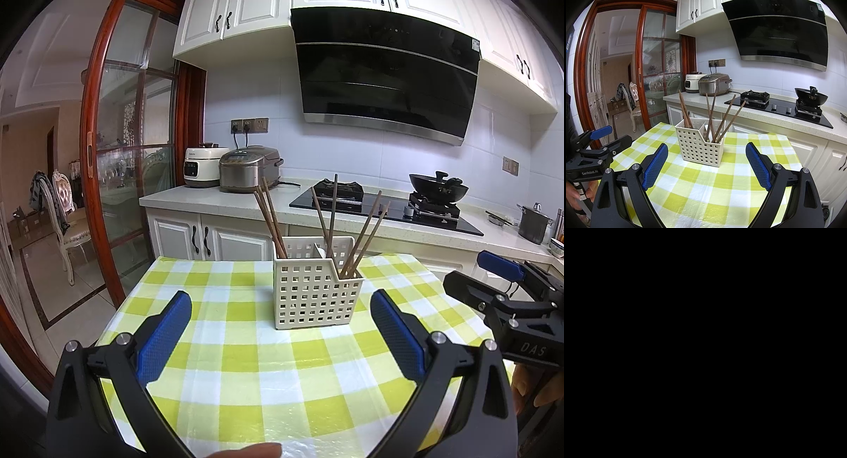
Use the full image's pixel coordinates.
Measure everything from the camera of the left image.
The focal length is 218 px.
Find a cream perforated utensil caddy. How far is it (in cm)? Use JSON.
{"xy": [311, 294], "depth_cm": 33.2}
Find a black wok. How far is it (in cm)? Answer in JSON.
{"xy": [439, 186], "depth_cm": 68.7}
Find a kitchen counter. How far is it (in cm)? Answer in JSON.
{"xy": [211, 197], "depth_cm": 91.5}
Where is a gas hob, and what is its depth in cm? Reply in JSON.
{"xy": [398, 206], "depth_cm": 84.9}
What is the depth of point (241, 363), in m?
0.287
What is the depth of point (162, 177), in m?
1.291
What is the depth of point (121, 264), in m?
1.003
